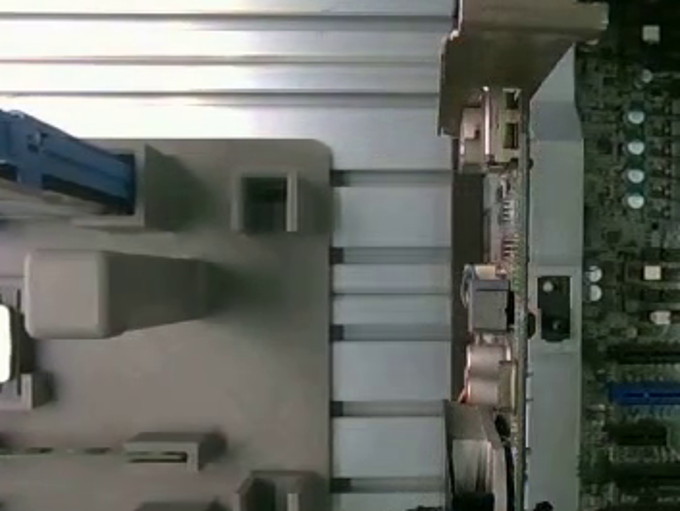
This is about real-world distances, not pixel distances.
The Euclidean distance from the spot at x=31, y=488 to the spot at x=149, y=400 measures 7.5 centimeters.
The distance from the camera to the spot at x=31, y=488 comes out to 40.3 centimeters.
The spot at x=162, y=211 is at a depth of 38.3 centimeters.
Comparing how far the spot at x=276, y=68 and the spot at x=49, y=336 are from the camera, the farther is the spot at x=276, y=68.
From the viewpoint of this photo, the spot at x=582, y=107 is 36.6 centimeters away.
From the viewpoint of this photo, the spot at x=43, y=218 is 39.9 centimeters away.
